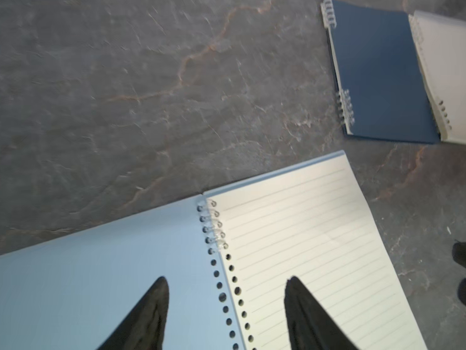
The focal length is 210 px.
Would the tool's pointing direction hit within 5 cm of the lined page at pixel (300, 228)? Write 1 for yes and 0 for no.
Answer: 0
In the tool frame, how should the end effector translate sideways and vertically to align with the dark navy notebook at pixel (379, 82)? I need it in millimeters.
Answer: 216 mm to the right; 51 mm up
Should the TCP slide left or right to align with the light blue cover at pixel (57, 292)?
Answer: Left
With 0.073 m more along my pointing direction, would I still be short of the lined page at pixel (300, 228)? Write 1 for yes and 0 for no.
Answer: 1
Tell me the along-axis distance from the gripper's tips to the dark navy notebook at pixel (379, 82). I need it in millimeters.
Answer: About 255 mm
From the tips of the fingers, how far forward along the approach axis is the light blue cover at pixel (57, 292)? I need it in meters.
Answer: About 0.044 m
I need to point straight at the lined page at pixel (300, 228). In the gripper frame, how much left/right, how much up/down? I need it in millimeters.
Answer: 76 mm to the right; 69 mm down
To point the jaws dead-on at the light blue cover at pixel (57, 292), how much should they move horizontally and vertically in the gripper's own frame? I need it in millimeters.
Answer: 137 mm to the left; 72 mm down
